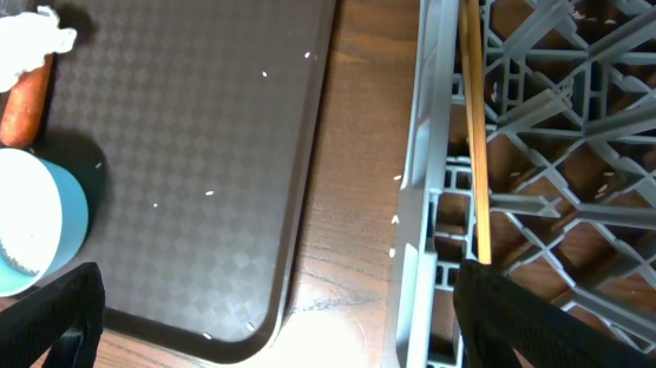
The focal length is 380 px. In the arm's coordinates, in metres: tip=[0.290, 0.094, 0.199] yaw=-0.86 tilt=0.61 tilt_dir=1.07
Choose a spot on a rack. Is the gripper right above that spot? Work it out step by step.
Rack: pixel (435, 120)
Going straight down, the gripper lands at: (345, 234)
Gap right in the picture ≈ 0.055 m
Gap up in the picture ≈ 0.065 m
Picture right, in the arm's axes = (cos(yaw), sin(yaw)) = (cos(-0.86), sin(-0.86)) = (0.652, -0.758)
Picture up, in the arm's axes = (-sin(yaw), cos(yaw)) = (0.758, 0.652)
Move = gap right · picture right + gap up · picture up = 0.055 · (0.652, -0.758) + 0.065 · (0.758, 0.652) = (0.085, 0.001) m
New position = tip + move = (0.290, 0.094) + (0.085, 0.001) = (0.375, 0.095) m
Distance to move = √(0.085² + 0.001²) = 0.085 m
Lined up (within 0.02 m)? 0.085 ≥ 0.02, so no
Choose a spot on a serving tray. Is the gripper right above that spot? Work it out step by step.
Serving tray: pixel (203, 84)
Going straight down, the gripper lands at: (345, 234)
Gap right in the picture ≈ -0.121 m
Gap up in the picture ≈ 0.126 m
Picture right, in the arm's axes = (cos(yaw), sin(yaw)) = (cos(-0.86), sin(-0.86)) = (0.652, -0.758)
Picture up, in the arm's axes = (-sin(yaw), cos(yaw)) = (0.758, 0.652)
Move = gap right · picture right + gap up · picture up = -0.121 · (0.652, -0.758) + 0.126 · (0.758, 0.652) = (0.017, 0.174) m
New position = tip + move = (0.290, 0.094) + (0.017, 0.174) = (0.307, 0.268) m
Distance to move = √(0.017² + 0.174²) = 0.175 m
Lined up (within 0.02 m)? 0.175 ≥ 0.02, so no
